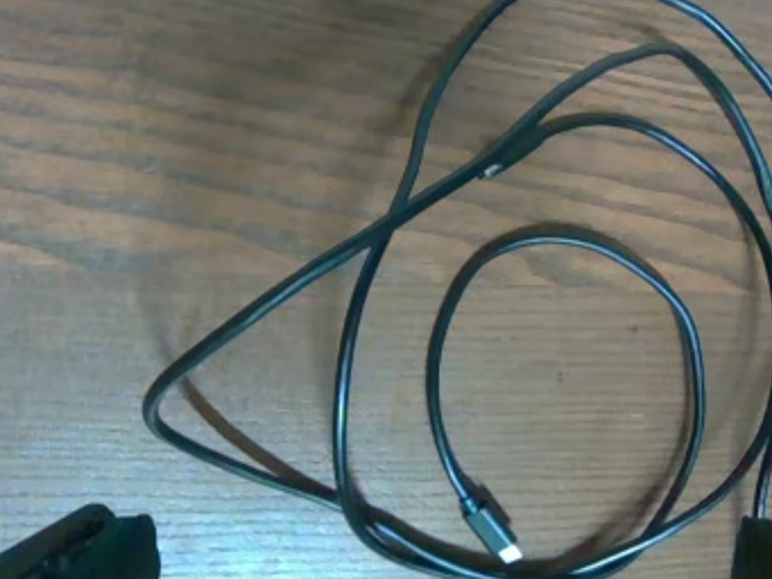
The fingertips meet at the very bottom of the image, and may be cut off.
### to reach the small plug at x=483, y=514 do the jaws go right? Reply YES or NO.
YES.

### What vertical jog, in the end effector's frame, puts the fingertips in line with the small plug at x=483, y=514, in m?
Move the gripper 0.126 meters down.

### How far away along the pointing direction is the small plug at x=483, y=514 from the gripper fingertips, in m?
0.142 meters or so.

